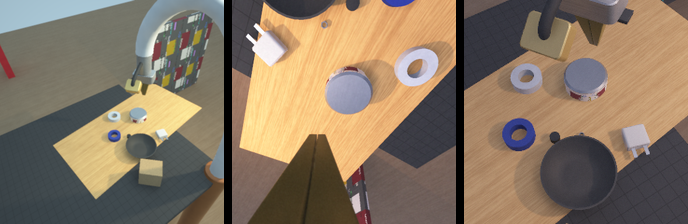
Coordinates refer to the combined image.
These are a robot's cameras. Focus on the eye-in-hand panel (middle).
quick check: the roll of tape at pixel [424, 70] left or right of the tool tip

right

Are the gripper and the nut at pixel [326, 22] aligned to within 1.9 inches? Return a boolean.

false

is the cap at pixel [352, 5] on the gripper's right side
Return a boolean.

true

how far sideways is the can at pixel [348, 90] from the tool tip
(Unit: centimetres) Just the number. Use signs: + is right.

4

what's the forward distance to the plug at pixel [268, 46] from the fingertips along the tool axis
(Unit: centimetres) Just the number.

17

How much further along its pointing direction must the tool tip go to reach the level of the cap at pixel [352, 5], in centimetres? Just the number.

17

